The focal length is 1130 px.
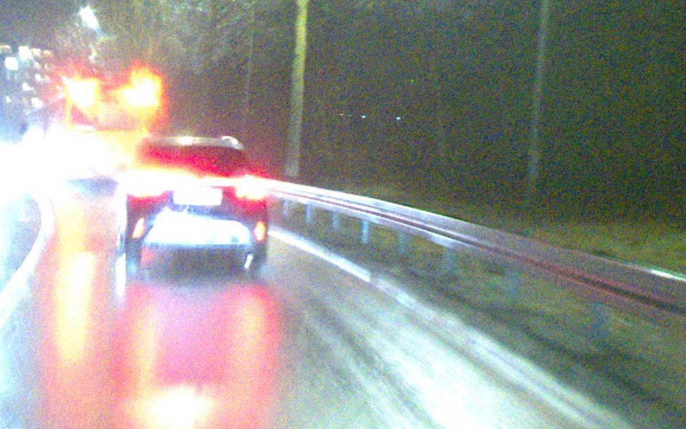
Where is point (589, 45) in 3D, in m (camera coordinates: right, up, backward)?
(7.15, 4.69, -33.41)

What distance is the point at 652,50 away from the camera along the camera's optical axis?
30.4 metres

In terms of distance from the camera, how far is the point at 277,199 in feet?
41.1

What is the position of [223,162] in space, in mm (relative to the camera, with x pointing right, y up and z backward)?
(-1315, 539, -12351)

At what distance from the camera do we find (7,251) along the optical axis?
15169mm

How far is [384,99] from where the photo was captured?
3877 cm

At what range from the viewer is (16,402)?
21.9ft

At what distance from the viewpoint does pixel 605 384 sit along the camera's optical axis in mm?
7184

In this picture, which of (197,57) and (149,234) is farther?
(197,57)

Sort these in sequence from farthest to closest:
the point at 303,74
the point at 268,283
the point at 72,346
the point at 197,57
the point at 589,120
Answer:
the point at 197,57, the point at 589,120, the point at 303,74, the point at 268,283, the point at 72,346

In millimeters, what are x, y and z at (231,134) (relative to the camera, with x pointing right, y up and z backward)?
(-1243, 842, -12464)

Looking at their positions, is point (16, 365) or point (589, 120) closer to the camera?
point (16, 365)

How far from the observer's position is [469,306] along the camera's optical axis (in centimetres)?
1016

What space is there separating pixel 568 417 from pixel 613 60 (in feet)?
86.4

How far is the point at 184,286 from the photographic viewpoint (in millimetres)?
12154

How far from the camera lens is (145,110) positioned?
3212 centimetres

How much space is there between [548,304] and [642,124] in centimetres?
2169

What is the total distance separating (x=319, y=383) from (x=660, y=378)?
6.86ft

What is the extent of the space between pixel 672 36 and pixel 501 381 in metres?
31.4

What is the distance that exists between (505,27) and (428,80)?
937 cm

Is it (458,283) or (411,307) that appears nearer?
(411,307)

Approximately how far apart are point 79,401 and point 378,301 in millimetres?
4690

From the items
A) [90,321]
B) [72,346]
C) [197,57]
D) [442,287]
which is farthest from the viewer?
[197,57]
